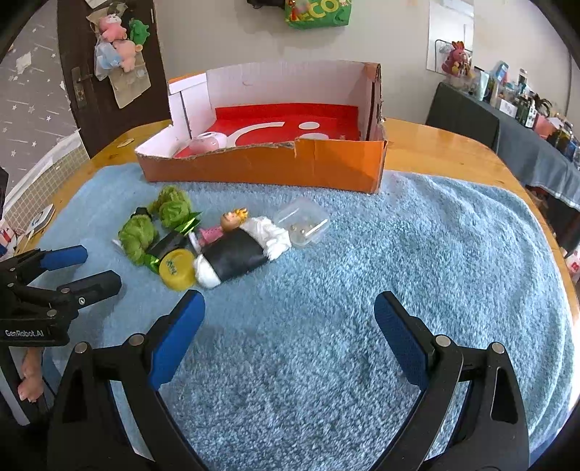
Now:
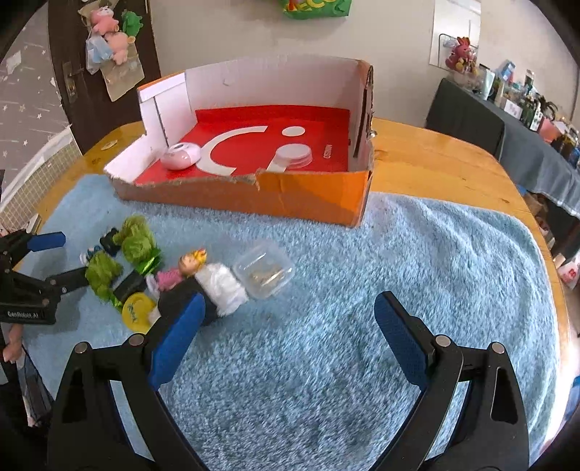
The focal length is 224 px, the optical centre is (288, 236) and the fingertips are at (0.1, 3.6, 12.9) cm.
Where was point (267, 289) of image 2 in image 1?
[306, 236]
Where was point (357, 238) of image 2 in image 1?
[377, 202]
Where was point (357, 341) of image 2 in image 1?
[390, 278]
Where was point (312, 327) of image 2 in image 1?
[350, 266]
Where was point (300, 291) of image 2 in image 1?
[335, 240]
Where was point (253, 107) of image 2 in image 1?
[270, 105]
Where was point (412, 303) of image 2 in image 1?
[431, 248]
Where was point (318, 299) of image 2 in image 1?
[352, 244]
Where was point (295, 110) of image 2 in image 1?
[309, 107]
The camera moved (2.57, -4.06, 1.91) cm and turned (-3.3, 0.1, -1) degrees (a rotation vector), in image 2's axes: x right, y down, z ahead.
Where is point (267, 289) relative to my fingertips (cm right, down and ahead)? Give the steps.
Match in image 1: (306, 236)
Lens distortion: small
Without the rotation = (306, 236) rotated by (3.3, -0.1, 1) degrees = (306, 223)
Shift in y = 223 - 289 = -66 px
Pixels from centre = 223 - 236 = -13 px
Depth = (focal length × move down - pixels from centre × move ahead) / shift = (224 × (-4.06) - (-13) × 1.91) / (-66) = (-909.44 - (-24.83)) / (-66) = -884.61 / (-66) = 13.4 cm
Right of the camera = (x - centre x) × depth / focal length = (267 - 288) × 13.4 / 224 = -1.3 cm
Down from the camera = (y - centre y) × depth / focal length = (289 - 236) × 13.4 / 224 = 3.2 cm
Offset = (right, down, depth) - fingertips = (-1.3, 3.2, 13.4) - (0.1, 3.6, 12.9) = (-1.4, -0.4, 0.5) cm
If I closed now, would that point be between the fingertips? maybe
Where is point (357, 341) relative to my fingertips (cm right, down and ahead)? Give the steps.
Match in image 1: (390, 278)
Lens distortion: too large to triangulate
Estimated depth ≈ 11.4 cm
Right of the camera ≈ 4.0 cm
Down from the camera ≈ 6.0 cm
Offset = (right, down, depth) - fingertips = (4.0, 6.0, 11.4) - (0.1, 3.6, 12.9) = (3.9, 2.4, -1.5) cm
If I closed now, would that point be between the fingertips? no
